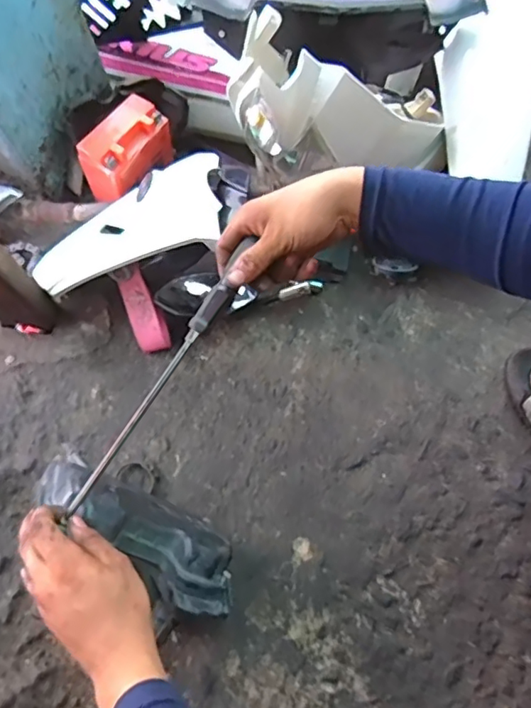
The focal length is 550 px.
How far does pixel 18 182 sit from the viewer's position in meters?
0.800

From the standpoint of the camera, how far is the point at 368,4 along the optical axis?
0.559 metres

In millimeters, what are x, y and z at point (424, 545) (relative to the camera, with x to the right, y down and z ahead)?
(190, 229, 654)

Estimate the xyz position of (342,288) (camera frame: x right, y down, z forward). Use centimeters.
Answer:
(10.9, -9.3, 77.6)

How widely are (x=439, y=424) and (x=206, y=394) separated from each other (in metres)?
0.306

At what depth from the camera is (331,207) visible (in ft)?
1.497

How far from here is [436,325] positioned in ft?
2.490

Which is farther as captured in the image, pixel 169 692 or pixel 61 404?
pixel 61 404

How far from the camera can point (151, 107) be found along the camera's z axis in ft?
2.428

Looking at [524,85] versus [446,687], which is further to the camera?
[524,85]

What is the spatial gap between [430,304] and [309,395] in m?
0.220

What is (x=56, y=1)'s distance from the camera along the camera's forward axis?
67.0cm

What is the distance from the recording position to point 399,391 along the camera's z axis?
72.6 cm

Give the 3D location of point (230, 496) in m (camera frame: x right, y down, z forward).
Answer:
(-0.044, 0.177, 0.684)

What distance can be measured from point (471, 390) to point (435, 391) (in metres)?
0.047

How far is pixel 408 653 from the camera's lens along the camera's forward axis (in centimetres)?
61.3

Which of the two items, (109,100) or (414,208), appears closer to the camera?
(414,208)

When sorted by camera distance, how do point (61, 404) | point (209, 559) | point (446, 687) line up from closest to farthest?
point (209, 559) → point (446, 687) → point (61, 404)

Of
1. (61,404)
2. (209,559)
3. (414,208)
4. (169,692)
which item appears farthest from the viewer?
(61,404)

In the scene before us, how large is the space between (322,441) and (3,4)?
24.71 inches

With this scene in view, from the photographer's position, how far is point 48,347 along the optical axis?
29.49 inches

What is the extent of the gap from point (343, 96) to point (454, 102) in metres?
0.189

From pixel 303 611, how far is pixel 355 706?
0.352 ft
